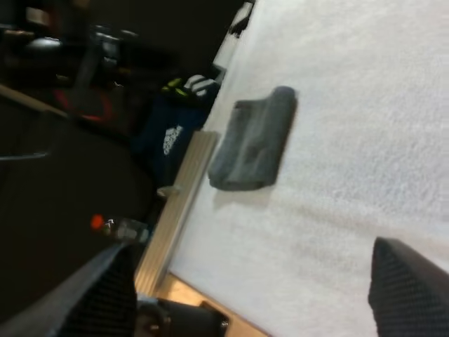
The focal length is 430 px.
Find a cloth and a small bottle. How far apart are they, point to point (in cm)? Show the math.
Cloth: pixel (279, 253), depth ~ 53.5 cm
Small bottle: pixel (127, 229), depth ~ 130.9 cm
Gap in the image plane ~ 38.2 cm
Depth gap = 130.9 - 53.5 = 77.4 cm
Distance = sqrt(gap in the image plane**2 + depth gap**2) = sqrt(38.2**2 + 77.4**2) = 86.3 cm
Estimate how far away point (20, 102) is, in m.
1.27
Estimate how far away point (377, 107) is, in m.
0.49
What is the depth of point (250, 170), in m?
0.62
